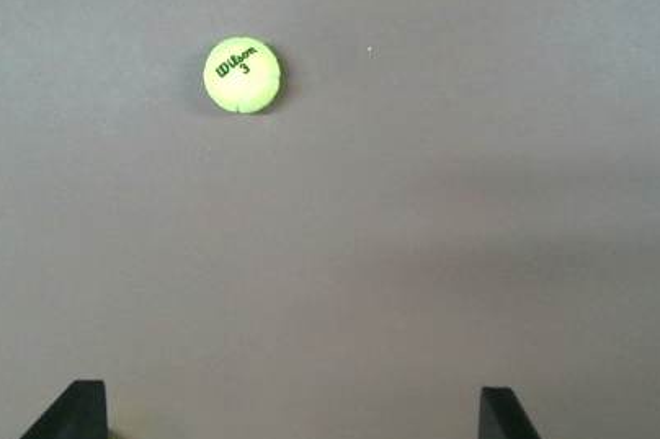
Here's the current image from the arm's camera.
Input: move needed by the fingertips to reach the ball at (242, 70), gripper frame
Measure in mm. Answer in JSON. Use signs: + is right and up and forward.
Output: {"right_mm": -70, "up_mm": 126, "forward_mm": 400}
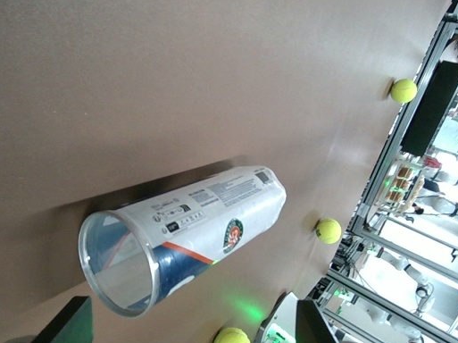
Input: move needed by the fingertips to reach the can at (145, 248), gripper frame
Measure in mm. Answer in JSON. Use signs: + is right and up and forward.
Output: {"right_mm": -35, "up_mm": 18, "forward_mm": 59}
